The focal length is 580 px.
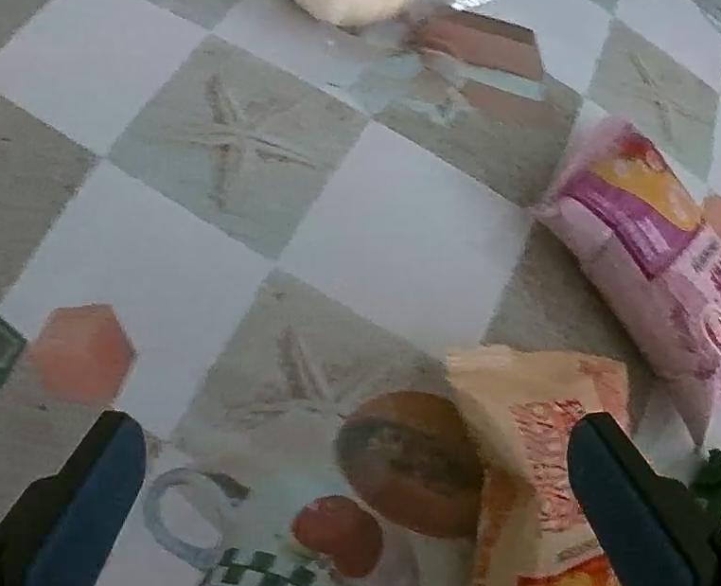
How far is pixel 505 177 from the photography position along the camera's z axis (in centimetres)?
19.7

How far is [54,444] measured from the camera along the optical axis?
14.7 centimetres

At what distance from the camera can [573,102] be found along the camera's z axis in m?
0.212

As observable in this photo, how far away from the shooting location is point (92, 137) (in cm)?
17.2

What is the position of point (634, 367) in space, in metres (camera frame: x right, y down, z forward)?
(0.096, 0.027, 0.187)

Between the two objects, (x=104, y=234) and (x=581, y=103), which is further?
(x=581, y=103)

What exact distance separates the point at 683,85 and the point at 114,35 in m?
0.247

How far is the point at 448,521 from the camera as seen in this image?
16.4 cm

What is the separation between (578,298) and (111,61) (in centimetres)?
18.4

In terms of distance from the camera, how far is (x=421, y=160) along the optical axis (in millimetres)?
192

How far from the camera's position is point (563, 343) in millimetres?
185

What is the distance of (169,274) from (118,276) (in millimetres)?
16

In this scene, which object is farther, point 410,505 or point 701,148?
point 701,148

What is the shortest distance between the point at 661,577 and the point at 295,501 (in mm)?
108

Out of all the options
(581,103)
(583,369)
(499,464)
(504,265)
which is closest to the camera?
(499,464)

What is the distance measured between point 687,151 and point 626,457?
0.183 meters

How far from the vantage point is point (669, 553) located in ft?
0.228

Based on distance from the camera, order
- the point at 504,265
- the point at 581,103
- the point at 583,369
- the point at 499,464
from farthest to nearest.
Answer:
the point at 581,103 > the point at 504,265 > the point at 583,369 > the point at 499,464

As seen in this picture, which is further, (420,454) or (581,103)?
(581,103)

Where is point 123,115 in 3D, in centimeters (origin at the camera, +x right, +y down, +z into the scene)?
(-7.9, -5.8, 17.6)

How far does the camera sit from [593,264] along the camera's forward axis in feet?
0.570

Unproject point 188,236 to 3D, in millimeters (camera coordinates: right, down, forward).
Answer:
(-52, -17, 171)

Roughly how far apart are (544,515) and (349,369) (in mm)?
70
